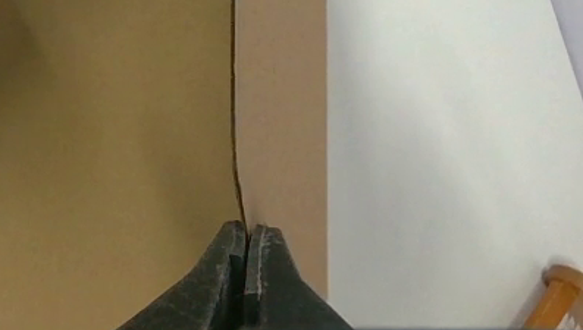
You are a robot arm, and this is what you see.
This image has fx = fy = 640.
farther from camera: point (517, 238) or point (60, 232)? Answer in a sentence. That would be point (517, 238).
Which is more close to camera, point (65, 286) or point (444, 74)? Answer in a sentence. Point (65, 286) is closer to the camera.
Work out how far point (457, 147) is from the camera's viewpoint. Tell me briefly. Close to 16.2 inches.
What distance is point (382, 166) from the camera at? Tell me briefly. Estimated at 15.1 inches.
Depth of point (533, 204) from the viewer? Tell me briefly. About 17.8 inches.
